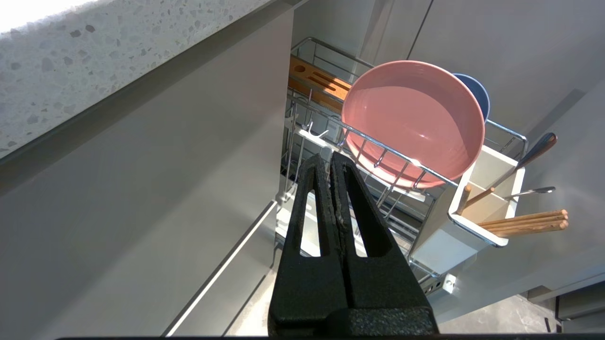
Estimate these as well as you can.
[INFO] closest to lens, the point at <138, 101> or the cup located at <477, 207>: The point at <138, 101>.
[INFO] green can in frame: No.
